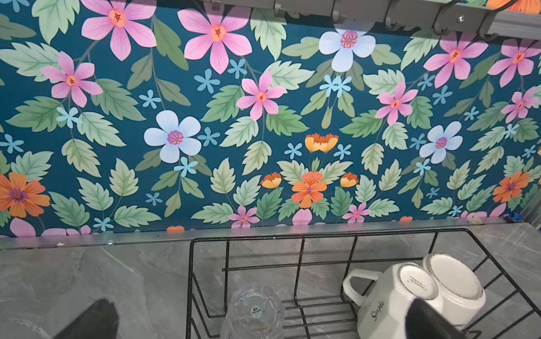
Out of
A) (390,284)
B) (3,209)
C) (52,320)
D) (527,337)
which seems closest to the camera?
(390,284)

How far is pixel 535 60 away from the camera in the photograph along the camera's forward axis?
1.661ft

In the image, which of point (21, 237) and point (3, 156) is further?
point (21, 237)

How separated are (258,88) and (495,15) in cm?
34.0

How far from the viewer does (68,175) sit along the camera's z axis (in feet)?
1.494

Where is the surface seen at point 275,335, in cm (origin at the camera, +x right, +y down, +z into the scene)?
(0.5, 16.5, 32.9)

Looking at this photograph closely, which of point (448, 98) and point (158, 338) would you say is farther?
point (448, 98)

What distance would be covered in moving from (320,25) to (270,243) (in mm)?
365

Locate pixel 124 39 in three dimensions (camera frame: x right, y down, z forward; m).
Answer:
(-0.187, -0.156, 0.362)

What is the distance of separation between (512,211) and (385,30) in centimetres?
60.1

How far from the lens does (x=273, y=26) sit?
0.390m

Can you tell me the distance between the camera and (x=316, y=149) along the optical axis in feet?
1.716

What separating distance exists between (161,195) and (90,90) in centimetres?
19.4

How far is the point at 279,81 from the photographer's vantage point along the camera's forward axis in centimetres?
43.7

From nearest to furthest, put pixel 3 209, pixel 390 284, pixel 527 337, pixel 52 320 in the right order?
pixel 390 284 < pixel 52 320 < pixel 3 209 < pixel 527 337

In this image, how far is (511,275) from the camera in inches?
23.57

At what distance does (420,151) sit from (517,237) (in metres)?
0.332

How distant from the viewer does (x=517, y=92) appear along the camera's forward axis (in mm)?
538

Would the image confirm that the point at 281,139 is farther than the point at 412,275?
Yes

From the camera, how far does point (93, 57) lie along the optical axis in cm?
36.7

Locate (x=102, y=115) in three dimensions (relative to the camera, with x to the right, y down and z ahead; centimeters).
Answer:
(-24.0, -7.4, 41.2)

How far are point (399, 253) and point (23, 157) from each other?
0.663m

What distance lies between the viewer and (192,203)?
0.535m
